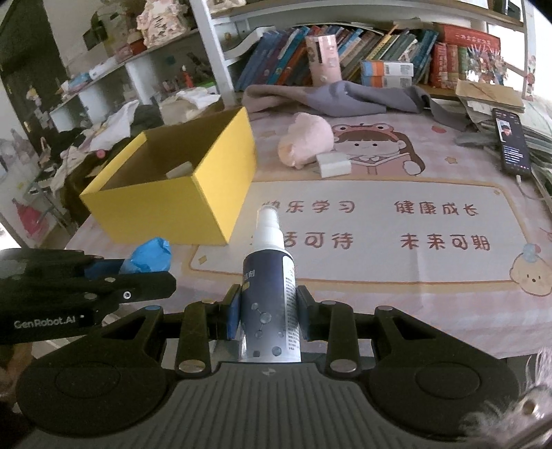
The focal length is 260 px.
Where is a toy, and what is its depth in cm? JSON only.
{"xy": [309, 136], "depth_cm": 41.5}
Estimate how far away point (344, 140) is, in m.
0.499
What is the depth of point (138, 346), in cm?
6.1
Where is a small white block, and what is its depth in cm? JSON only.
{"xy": [334, 162], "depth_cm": 40.2}
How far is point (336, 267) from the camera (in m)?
0.298
